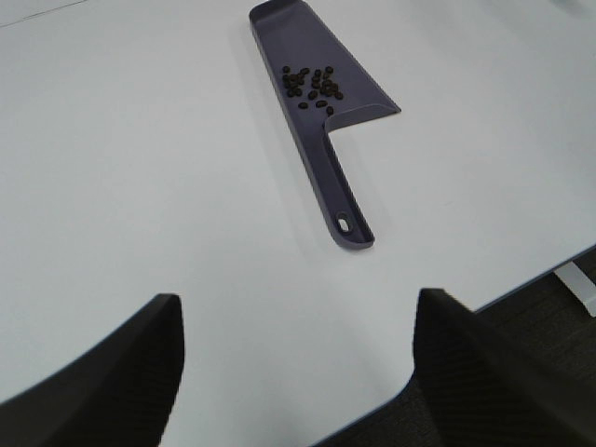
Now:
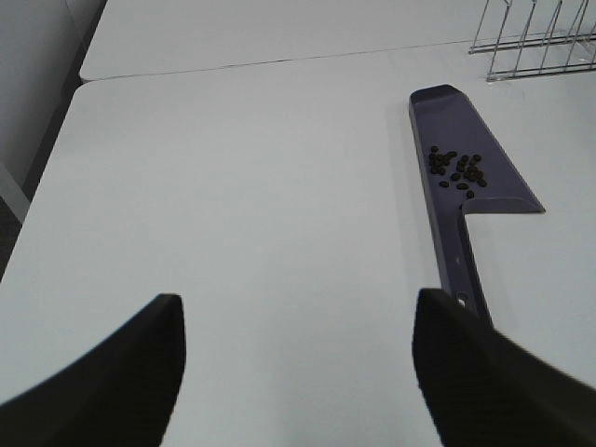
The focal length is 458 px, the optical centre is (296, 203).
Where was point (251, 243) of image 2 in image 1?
[113, 219]
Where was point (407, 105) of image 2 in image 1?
[249, 26]
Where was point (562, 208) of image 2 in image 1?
[415, 103]
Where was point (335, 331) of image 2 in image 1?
[226, 286]
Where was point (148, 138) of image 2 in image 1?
out of view
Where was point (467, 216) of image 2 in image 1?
[330, 134]
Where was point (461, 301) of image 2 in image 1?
[342, 221]
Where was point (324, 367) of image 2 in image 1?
[222, 327]
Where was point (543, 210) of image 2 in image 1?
[399, 110]
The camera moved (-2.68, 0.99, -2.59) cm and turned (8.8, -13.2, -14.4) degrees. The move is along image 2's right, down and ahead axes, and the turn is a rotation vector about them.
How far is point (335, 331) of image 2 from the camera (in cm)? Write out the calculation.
In image 1: (226, 286)
Lens distortion: small
Corrected for the turn = (226, 286) rotated by (-8.8, 13.2, 14.4) degrees = (303, 352)
Parallax in x = 303 - 335 = -32 px
Pixels from centre = 303 - 296 = 7 px
Depth = (focal length * move right - pixels from centre * move ahead) / parallax = (458 * (-2.68) - 7 * (-2.59)) / (-32) = (-1227.44 - (-18.13)) / (-32) = -1209.31 / (-32) = 37.8 cm
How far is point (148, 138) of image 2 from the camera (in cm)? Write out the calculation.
In image 1: out of view, so can't triangulate
Estimated depth ~ 56.9 cm
